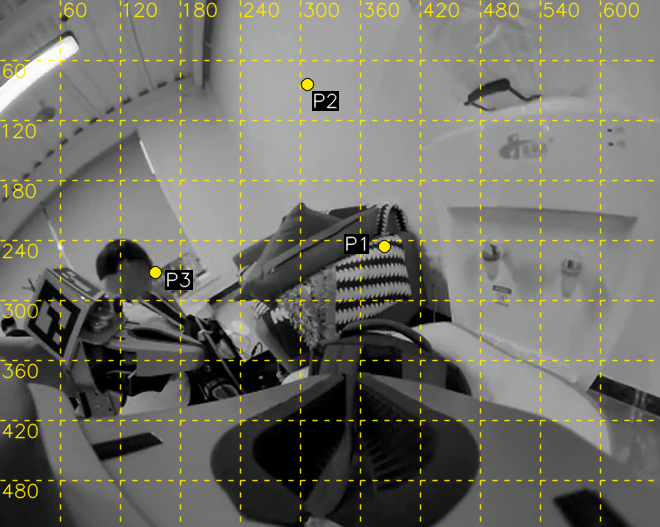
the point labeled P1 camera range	71.3 cm
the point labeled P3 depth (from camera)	238.3 cm
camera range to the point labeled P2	80.9 cm
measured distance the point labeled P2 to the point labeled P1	83.3 cm
